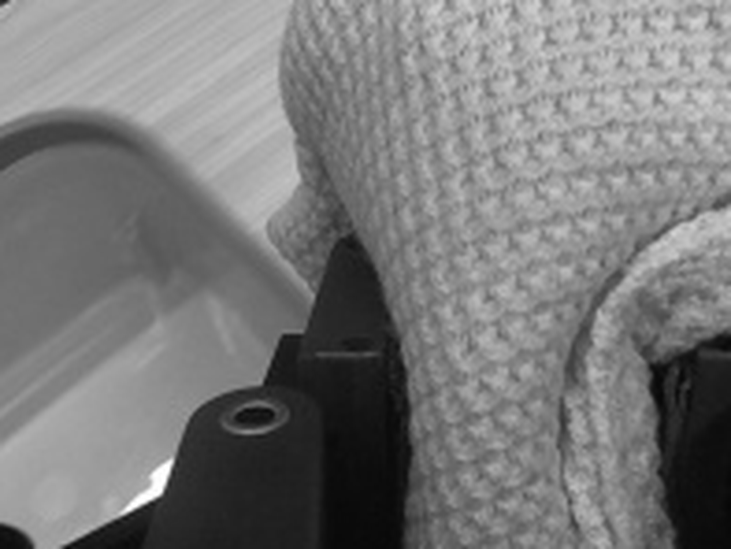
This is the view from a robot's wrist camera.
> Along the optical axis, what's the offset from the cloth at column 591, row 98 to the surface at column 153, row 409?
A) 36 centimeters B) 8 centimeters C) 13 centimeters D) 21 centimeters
D
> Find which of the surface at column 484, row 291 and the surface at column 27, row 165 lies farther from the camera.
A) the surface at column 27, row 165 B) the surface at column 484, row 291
A
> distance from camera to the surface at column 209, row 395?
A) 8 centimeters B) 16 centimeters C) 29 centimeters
C
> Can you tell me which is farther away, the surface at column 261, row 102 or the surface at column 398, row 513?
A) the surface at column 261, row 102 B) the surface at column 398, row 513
A
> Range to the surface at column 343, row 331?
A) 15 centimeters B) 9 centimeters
B
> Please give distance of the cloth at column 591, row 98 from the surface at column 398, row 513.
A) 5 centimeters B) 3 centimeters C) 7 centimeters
A
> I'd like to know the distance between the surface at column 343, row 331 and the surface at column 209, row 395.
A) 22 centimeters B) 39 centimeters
A
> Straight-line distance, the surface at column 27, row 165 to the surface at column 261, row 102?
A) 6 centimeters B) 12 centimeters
B
